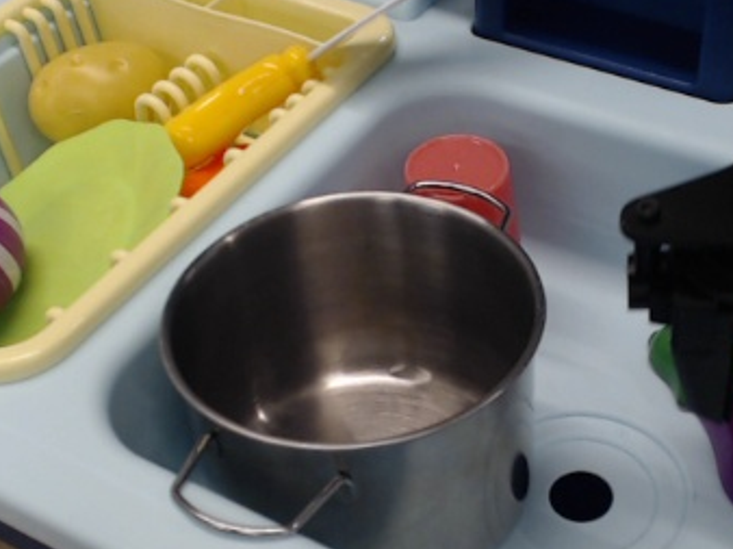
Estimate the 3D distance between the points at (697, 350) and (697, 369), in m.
0.008
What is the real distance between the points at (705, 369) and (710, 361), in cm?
0.4
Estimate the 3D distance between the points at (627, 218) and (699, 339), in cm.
3.4
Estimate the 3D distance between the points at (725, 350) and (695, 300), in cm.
1.8
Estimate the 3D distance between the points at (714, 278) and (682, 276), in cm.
0.7
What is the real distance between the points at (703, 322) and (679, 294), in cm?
0.9
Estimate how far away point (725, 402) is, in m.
0.329
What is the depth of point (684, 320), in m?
0.302
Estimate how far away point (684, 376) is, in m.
0.322
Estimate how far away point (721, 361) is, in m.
0.314
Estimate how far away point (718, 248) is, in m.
0.291
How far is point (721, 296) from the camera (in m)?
0.303
